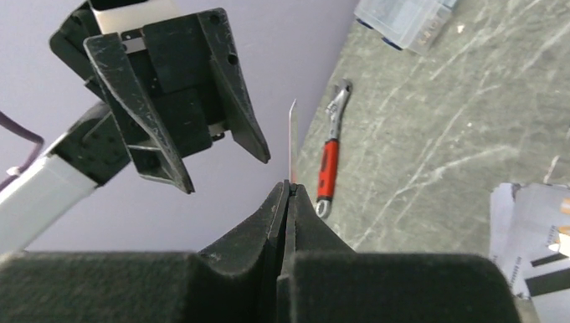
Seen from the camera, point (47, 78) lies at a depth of 63.4 cm.
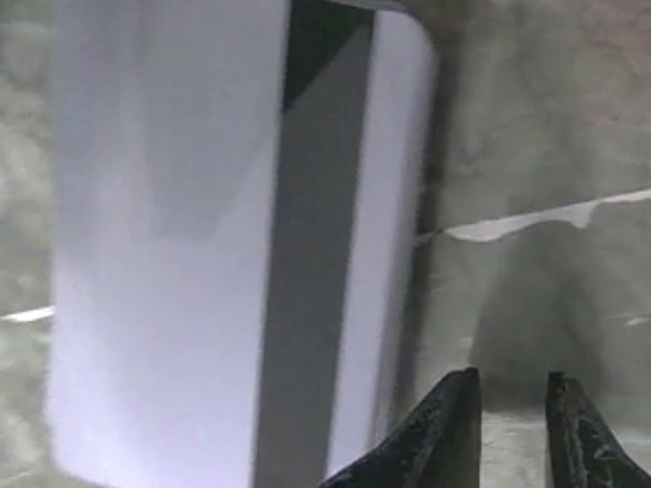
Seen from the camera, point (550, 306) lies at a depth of 14.4 cm.
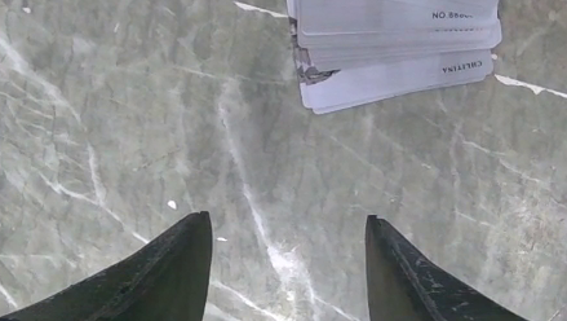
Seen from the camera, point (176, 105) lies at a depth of 27.1 cm.
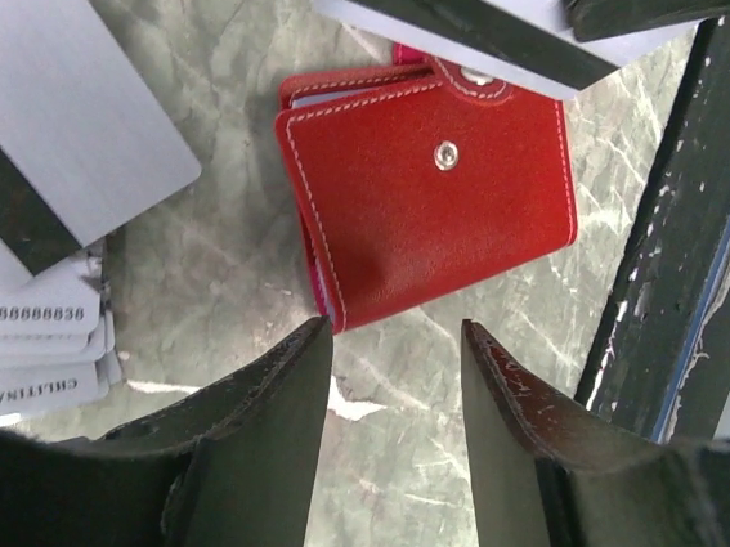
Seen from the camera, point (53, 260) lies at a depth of 14.1 cm.
